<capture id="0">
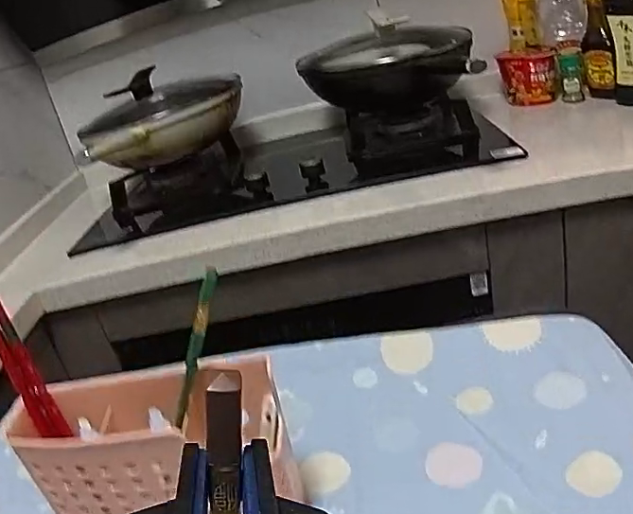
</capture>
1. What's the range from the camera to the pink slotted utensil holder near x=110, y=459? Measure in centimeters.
Around 33.5 centimetres.
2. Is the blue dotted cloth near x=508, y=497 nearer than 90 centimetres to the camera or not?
Yes
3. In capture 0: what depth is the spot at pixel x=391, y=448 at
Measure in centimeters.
That's 46.9 centimetres.
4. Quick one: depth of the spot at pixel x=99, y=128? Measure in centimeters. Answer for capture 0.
Depth: 97.0 centimetres.
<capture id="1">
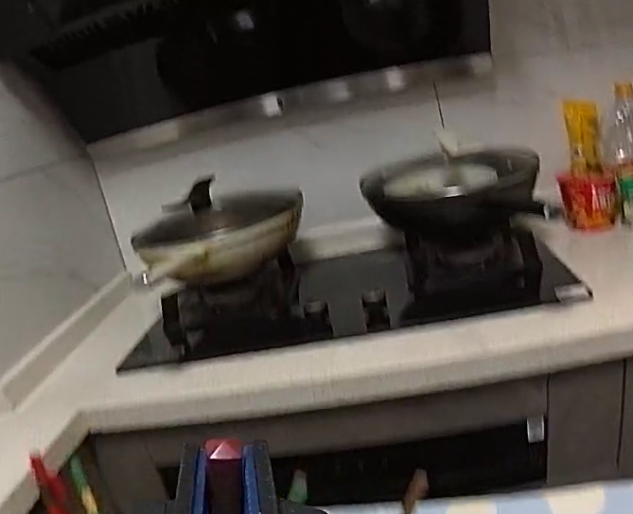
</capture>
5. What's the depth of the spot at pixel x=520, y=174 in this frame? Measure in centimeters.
Maybe 89.6 centimetres.
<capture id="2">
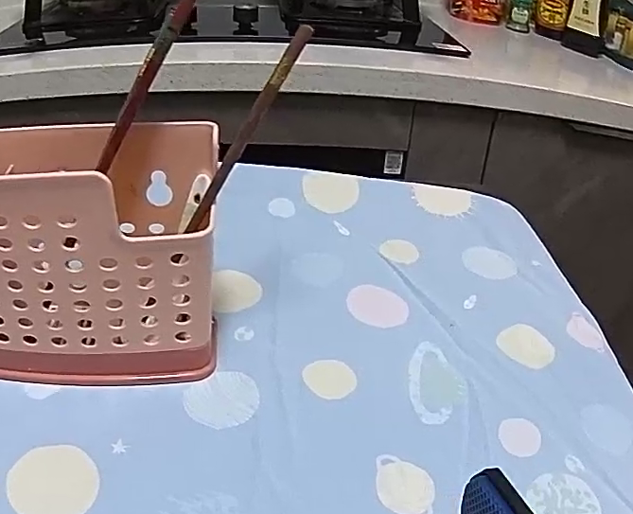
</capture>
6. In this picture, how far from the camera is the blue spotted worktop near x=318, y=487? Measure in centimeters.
29.6 centimetres, roughly.
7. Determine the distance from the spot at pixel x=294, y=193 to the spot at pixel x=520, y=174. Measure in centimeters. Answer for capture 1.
Close to 40.1 centimetres.
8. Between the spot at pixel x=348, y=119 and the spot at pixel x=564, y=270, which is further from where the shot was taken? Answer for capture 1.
The spot at pixel x=348, y=119 is more distant.
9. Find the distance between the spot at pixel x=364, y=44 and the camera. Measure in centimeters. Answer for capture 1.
That's 108.8 centimetres.
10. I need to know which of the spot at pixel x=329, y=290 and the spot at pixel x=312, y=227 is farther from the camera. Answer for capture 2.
The spot at pixel x=312, y=227, I'd say.
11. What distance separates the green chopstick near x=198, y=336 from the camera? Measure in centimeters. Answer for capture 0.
Roughly 36.3 centimetres from the viewpoint.
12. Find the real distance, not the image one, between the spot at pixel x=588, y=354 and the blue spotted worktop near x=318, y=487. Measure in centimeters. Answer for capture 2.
That's roughly 24.3 centimetres.
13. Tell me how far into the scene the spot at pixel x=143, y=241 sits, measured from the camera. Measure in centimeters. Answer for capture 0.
89.7 centimetres.
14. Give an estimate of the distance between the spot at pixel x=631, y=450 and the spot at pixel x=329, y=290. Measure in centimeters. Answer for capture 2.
About 24.8 centimetres, straight-line.
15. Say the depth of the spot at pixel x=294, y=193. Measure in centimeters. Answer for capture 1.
I'd say 105.7 centimetres.
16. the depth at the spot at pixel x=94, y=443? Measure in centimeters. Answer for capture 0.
It's 32.8 centimetres away.
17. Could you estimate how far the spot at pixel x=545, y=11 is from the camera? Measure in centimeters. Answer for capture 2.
Approximately 106.7 centimetres.
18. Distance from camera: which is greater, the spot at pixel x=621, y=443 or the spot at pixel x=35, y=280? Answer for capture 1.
The more distant is the spot at pixel x=35, y=280.
